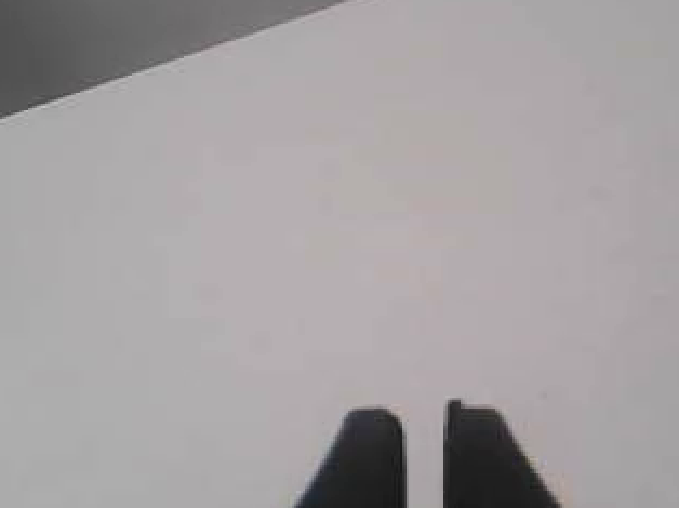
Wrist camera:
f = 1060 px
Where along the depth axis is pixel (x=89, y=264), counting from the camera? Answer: about 0.481 meters
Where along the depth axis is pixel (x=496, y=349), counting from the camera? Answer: about 0.368 meters
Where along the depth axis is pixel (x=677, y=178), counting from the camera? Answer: about 0.397 meters
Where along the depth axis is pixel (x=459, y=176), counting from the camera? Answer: about 0.440 meters
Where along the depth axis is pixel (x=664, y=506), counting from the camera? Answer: about 0.309 meters
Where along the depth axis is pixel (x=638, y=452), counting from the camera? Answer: about 0.323 meters
